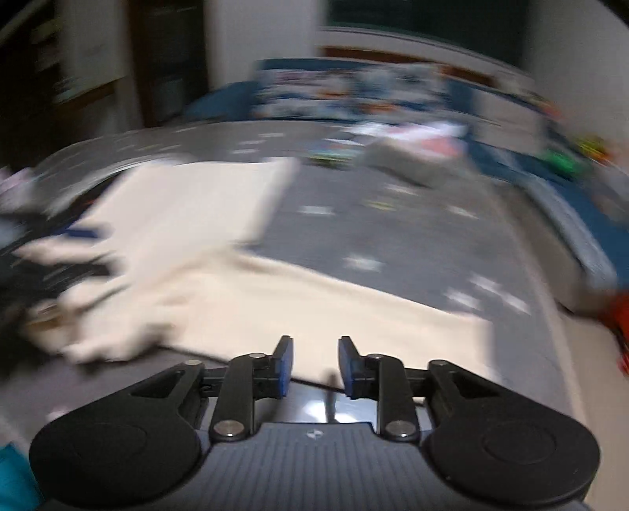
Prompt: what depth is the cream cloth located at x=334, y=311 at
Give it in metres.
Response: 0.223 m

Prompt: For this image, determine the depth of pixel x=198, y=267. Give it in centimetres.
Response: 24.1 cm

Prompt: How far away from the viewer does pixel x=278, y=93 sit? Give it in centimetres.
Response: 165.2 cm

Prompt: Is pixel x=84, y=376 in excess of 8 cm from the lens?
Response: Yes

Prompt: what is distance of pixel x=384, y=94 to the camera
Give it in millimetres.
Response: 1614 mm

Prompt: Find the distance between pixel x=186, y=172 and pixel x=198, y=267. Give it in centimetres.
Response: 23.5 cm

